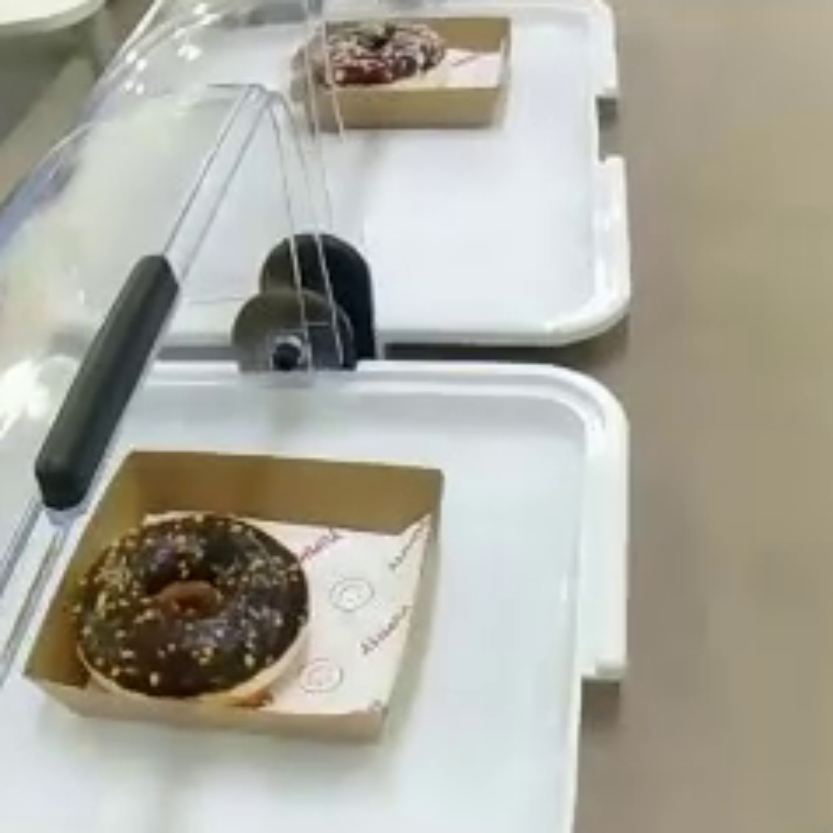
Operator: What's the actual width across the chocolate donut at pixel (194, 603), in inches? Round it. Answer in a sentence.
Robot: Width-wise, the chocolate donut at pixel (194, 603) comes in at 3 in.
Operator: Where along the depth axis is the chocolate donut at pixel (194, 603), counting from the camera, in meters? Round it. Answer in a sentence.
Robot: From where the picture was taken, the chocolate donut at pixel (194, 603) is about 0.49 m away.
